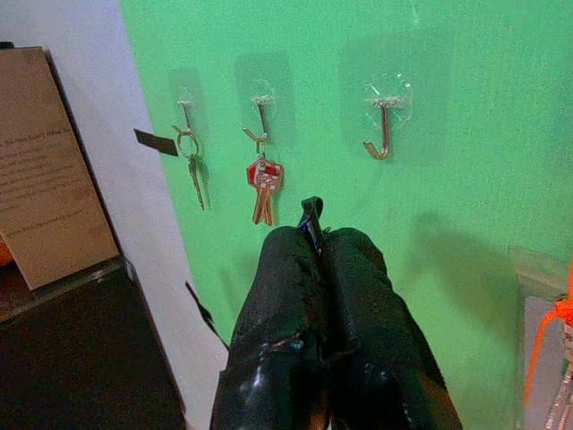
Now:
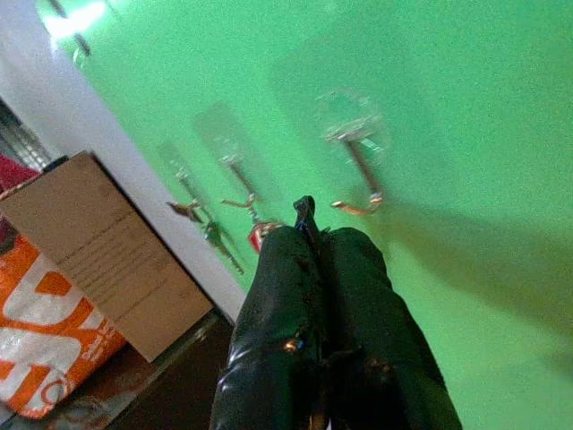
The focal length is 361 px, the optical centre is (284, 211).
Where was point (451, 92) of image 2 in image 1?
[466, 93]
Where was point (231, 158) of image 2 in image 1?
[261, 98]
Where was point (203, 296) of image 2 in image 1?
[113, 239]
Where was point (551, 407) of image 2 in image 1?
[436, 316]
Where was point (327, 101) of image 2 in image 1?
[381, 76]
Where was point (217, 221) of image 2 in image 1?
[199, 156]
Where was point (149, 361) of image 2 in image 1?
[29, 288]
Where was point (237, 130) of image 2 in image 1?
[284, 77]
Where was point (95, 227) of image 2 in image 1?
[22, 130]
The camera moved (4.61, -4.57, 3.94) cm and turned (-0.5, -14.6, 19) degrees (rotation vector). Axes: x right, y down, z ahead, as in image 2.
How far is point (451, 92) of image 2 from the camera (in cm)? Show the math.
Match in image 1: (466, 93)
Lens distortion: small
With the camera's turn undone = (466, 93) rotated by (0.5, 14.6, -19) degrees = (538, -9)
Shift in y = -9 - 92 = -101 px
Pixels from centre = -9 - 211 = -220 px
Depth = (focal length × move down - pixels from centre × move ahead) / shift = (361 × (-4.57) - (-220) × 3.94) / (-101) = (-1649.77 - (-866.8)) / (-101) = -782.97 / (-101) = 7.8 cm
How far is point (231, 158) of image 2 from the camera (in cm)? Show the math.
Match in image 1: (261, 98)
Lens distortion: small
With the camera's turn undone = (261, 98) rotated by (0.5, 14.6, -19) degrees = (315, 93)
Shift in x = 315 - 231 = 84 px
Pixels from centre = 315 - 284 = 31 px
Depth = (focal length × move right - pixels from centre × move ahead) / shift = (361 × 4.61 - 31 × 3.94) / 84 = (1664.21 - 122.14) / 84 = 1542.07 / 84 = 18.4 cm
